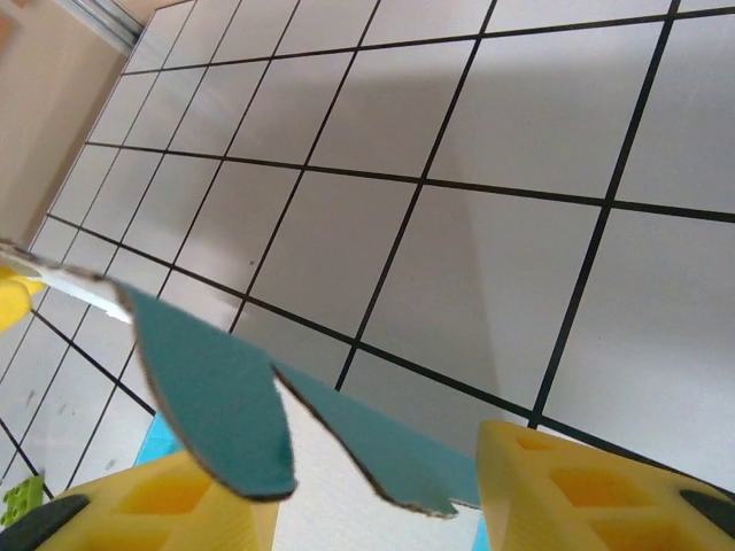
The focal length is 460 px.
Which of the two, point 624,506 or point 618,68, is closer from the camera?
point 624,506

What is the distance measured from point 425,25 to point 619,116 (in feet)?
0.504

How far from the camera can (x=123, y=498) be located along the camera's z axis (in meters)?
0.064

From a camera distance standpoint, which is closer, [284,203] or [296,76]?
[284,203]

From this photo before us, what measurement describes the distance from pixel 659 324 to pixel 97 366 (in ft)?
1.316

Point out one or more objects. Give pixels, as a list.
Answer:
- box (213, 395)

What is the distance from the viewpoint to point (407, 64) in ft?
0.986

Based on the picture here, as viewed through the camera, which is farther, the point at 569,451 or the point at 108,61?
the point at 108,61

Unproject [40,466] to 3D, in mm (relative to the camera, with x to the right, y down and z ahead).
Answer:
(-271, 155, 373)

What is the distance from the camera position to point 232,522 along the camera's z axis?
0.065 meters

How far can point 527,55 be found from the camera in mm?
251

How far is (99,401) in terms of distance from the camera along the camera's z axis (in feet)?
1.180

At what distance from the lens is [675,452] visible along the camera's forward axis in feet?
0.526

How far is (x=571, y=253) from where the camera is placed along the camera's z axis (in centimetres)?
20.3

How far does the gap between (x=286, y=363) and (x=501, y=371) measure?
12.7cm

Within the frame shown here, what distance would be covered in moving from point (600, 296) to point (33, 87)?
2.360 ft

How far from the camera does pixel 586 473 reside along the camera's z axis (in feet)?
0.229

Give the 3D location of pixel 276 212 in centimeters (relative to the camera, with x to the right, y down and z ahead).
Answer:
(-6.4, -4.8, 32.1)
